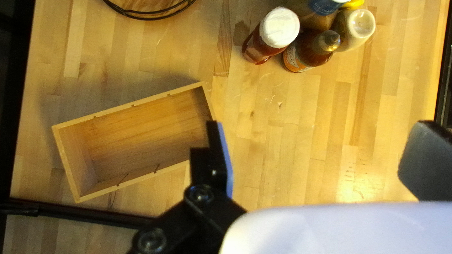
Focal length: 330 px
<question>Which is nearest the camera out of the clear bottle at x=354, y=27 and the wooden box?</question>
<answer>the clear bottle</answer>
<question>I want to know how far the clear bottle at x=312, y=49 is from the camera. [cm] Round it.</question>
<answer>48 cm</answer>
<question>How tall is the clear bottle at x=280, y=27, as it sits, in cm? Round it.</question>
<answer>15 cm</answer>
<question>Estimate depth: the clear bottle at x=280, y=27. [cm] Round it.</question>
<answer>47 cm</answer>
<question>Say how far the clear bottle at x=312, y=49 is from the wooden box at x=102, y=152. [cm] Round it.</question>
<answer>40 cm</answer>
